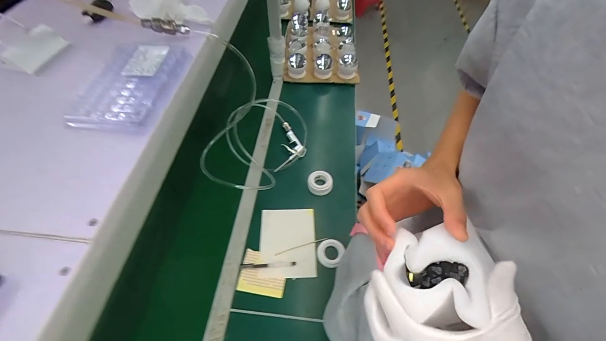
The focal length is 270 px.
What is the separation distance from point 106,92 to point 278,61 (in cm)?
75.6

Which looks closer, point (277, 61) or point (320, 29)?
point (277, 61)

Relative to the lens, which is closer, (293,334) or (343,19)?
(293,334)

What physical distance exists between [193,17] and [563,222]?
1.921 feet

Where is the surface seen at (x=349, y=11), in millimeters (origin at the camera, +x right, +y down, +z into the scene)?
(234, -795, 1326)

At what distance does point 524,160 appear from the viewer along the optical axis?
22.5 cm

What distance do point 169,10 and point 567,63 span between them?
0.56 metres

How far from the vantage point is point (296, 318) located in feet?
2.04

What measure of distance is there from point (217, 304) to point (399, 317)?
1.744 feet

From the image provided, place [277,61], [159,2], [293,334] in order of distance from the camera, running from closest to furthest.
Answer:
[159,2], [293,334], [277,61]

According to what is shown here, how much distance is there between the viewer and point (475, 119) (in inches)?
11.79

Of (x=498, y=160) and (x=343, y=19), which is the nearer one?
(x=498, y=160)

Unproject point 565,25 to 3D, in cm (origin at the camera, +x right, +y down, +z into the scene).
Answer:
(19.5, -10.8, 19.7)

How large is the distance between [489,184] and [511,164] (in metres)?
0.04

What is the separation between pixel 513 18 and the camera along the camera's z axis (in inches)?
10.16

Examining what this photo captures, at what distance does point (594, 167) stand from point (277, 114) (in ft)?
2.96

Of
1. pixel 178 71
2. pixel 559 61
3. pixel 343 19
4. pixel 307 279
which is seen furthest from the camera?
pixel 343 19

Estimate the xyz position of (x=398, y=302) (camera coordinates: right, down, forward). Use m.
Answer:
(0.087, 0.120, 0.242)

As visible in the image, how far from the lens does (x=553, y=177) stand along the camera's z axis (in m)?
0.20

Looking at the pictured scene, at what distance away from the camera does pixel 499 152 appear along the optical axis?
9.95 inches

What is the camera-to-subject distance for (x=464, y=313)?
0.22 metres

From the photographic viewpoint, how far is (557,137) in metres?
0.20

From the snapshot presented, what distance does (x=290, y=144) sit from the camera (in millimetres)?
901
